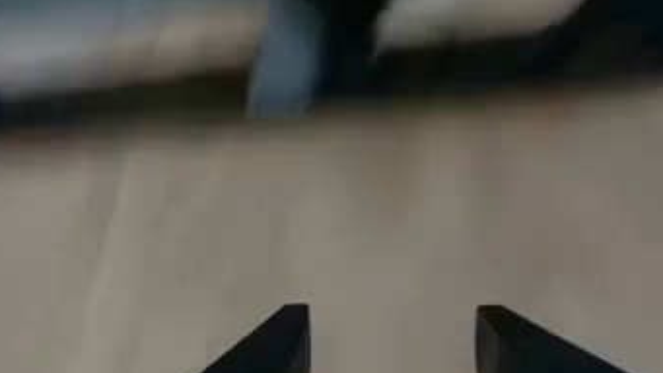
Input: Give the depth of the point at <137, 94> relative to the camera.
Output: 53.1 cm
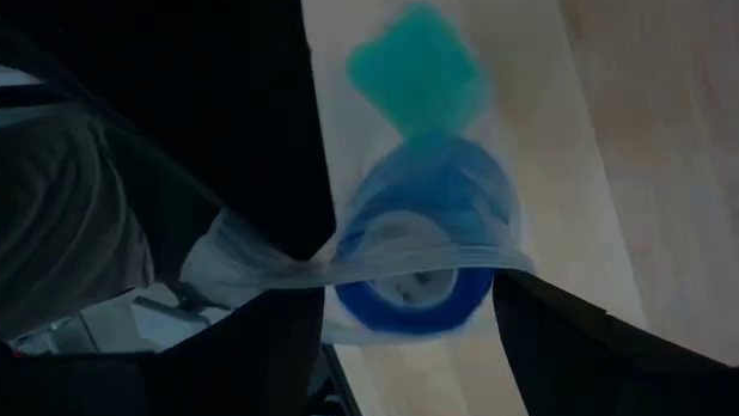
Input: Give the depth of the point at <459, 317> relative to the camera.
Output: 9.5 cm
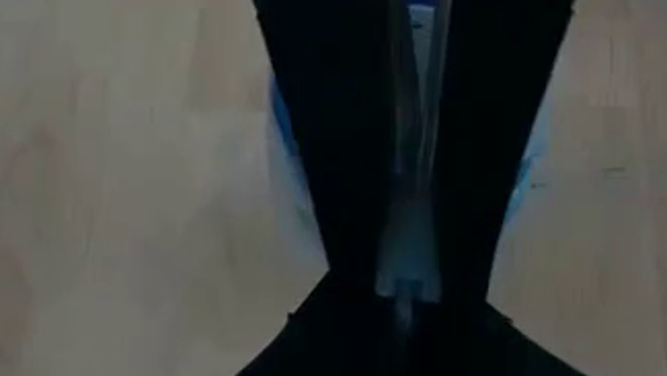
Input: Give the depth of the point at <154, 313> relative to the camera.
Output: 22.9 cm
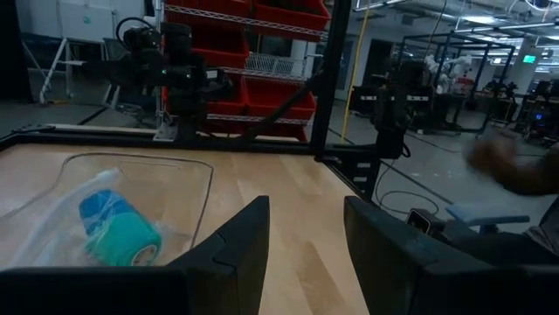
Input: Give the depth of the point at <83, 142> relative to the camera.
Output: 67.0 cm
